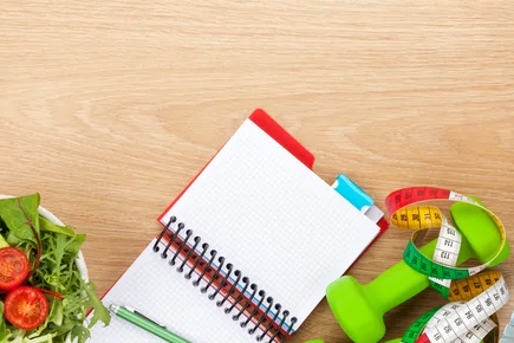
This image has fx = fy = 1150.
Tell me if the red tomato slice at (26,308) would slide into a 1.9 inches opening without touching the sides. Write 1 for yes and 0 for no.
1
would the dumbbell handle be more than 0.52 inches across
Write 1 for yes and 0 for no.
1
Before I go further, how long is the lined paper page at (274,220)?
6 inches
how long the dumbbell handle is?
4 inches
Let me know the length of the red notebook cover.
6 inches
